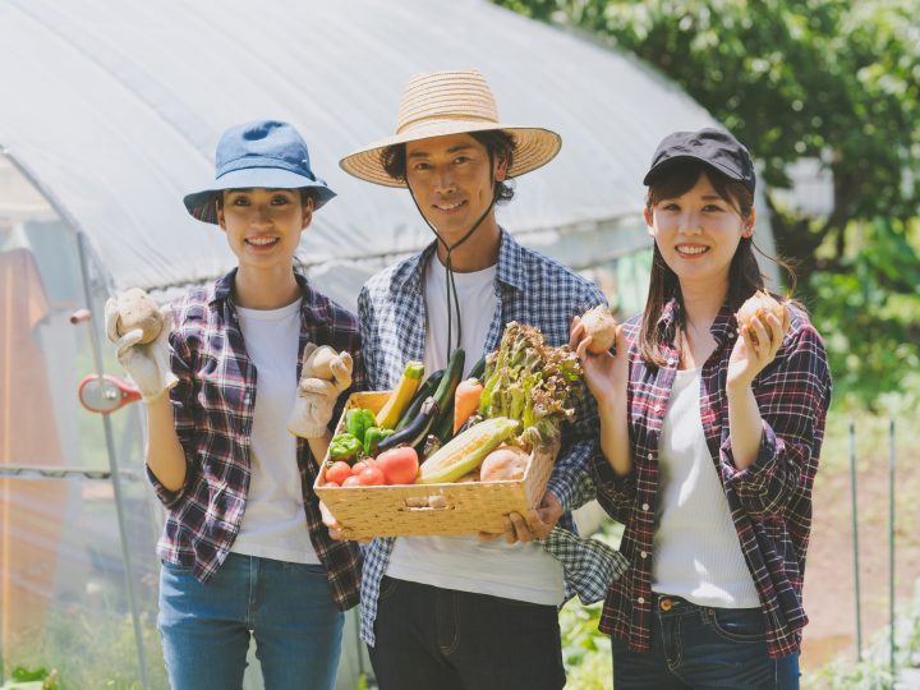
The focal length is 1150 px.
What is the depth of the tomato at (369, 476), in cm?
262.9
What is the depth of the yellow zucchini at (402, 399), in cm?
285.2
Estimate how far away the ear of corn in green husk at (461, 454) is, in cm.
266.6
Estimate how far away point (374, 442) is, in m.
2.76
